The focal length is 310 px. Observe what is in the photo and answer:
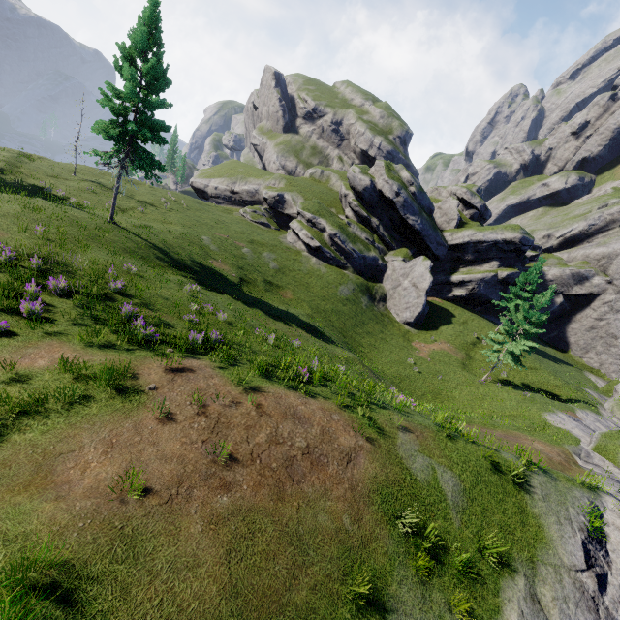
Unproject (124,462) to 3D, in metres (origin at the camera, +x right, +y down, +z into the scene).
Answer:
(-4.11, 3.38, 6.86)

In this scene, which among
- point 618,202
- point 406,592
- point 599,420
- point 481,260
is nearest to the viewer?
point 406,592

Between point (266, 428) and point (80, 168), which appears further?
point (80, 168)

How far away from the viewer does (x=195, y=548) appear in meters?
5.86

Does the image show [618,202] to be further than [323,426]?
Yes

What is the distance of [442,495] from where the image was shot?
377 inches

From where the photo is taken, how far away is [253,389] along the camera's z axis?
10.3 meters

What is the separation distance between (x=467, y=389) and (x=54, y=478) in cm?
3131

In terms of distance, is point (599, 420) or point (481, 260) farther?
point (481, 260)

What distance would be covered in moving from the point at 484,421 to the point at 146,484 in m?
21.7

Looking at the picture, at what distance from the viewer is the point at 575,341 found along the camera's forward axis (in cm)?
4728

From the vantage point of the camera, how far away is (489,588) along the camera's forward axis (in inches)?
320

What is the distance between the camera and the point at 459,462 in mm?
10867

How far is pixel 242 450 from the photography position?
26.7 ft

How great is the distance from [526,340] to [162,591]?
32.4m

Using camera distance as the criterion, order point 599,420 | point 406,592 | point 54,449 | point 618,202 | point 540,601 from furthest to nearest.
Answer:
point 618,202 → point 599,420 → point 540,601 → point 406,592 → point 54,449

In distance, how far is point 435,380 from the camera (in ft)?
101

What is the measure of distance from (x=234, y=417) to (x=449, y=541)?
6923 millimetres

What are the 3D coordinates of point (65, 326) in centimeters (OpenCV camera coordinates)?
(-850, 59, 1077)

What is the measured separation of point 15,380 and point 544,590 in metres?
15.3

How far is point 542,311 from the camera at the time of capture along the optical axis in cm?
4831

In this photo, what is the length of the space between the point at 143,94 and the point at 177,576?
2771 centimetres

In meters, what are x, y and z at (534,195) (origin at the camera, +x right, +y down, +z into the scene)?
(51.00, -26.11, 70.50)
